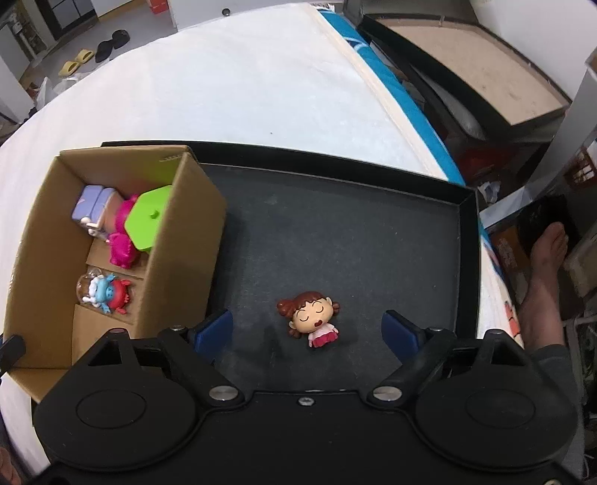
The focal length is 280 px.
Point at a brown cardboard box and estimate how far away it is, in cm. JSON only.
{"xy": [171, 285], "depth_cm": 14.9}
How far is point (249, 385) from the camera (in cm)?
20.6
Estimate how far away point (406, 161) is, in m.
0.276
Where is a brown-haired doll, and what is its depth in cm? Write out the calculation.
Pixel: (309, 312)
Endpoints: (303, 292), (321, 346)
Apparent span = sqrt((321 - 303)**2 + (346 - 292)**2) = 57 px
Physical span ~ 4.3 cm
Distance from the camera = focal length * physical span / apparent span = 280 * 4.3 / 57 = 21.1 cm
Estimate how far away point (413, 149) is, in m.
0.280
